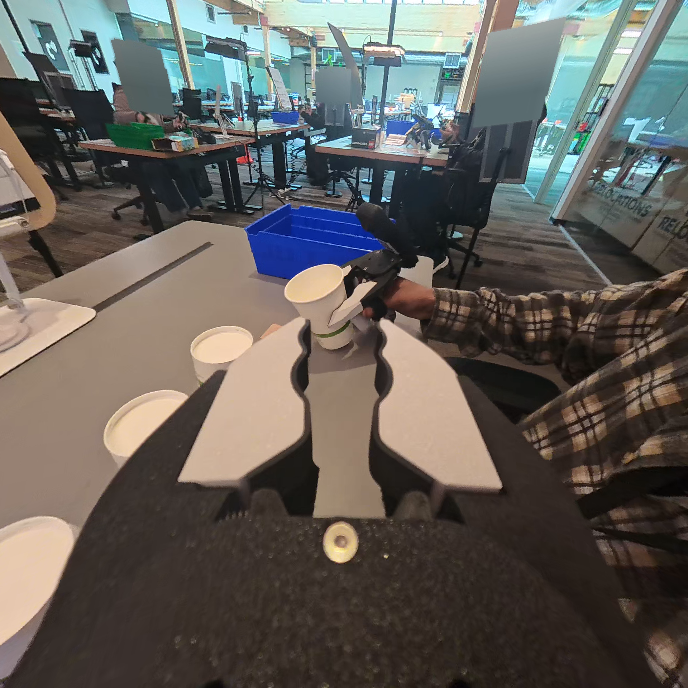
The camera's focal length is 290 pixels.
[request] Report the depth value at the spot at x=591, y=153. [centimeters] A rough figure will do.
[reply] 310
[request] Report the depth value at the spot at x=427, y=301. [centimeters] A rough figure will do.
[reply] 45
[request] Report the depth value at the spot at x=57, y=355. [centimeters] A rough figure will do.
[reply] 43
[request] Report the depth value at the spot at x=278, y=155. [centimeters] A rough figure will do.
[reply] 388
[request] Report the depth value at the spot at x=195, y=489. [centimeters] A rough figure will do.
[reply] 6
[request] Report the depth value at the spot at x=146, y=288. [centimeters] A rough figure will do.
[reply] 58
